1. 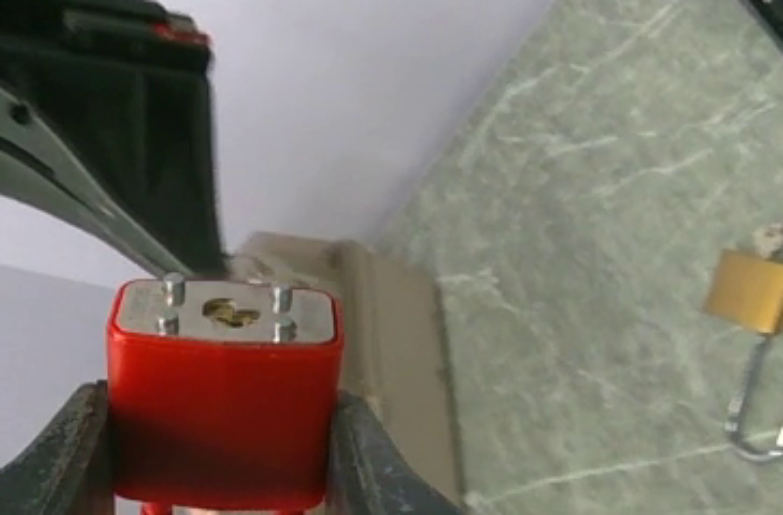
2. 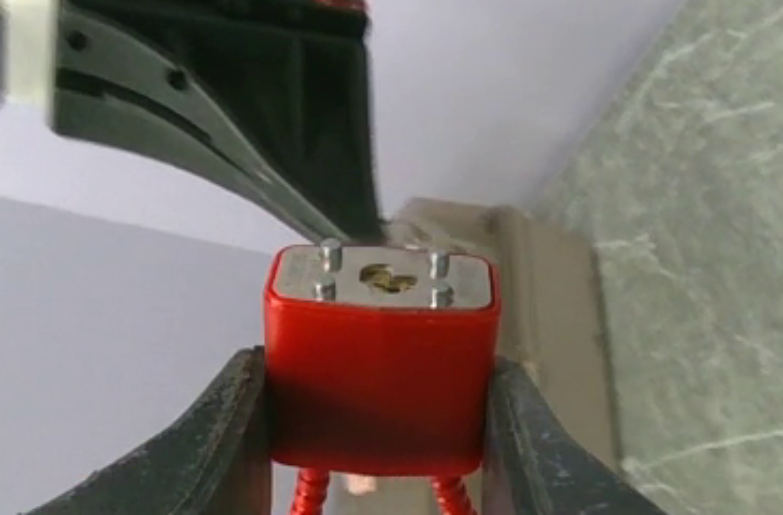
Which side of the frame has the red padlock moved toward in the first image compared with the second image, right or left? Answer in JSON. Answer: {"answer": "left"}
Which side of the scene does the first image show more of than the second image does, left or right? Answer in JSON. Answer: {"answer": "right"}
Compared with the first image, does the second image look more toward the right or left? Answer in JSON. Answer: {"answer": "left"}
